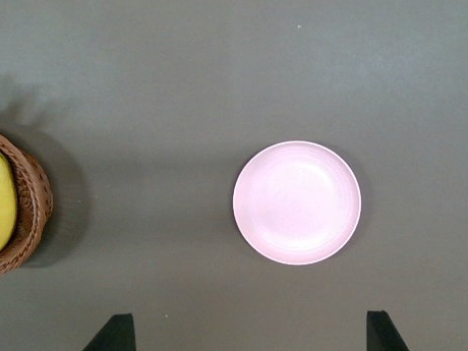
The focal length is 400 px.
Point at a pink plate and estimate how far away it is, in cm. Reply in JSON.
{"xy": [297, 202], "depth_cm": 61.6}
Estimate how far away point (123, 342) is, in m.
0.139
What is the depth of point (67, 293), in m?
0.690
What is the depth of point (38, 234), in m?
0.598
